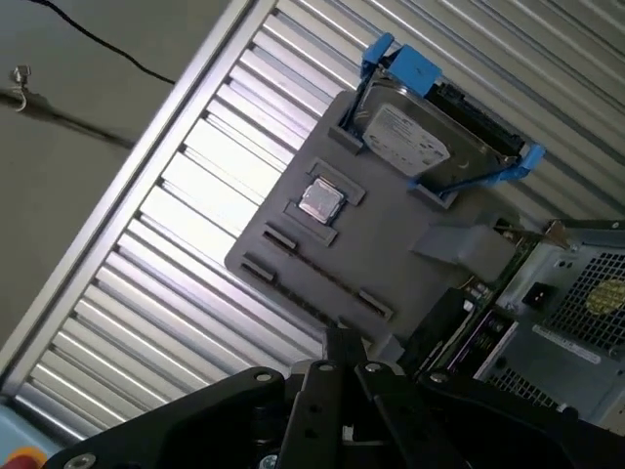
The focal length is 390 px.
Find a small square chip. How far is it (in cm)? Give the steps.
Position in the image: (322, 199)
Edges: (305, 189), (337, 211)
Size in the image = √((337 - 305)² + (211 - 189)²) = 39 px
True size ≈ 3.5 cm
Depth = focal length · true size / size in the image = 390 · 3.5 / 39 = 35.0 cm
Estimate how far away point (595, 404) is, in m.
0.223
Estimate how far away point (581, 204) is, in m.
0.379
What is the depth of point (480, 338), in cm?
35.9
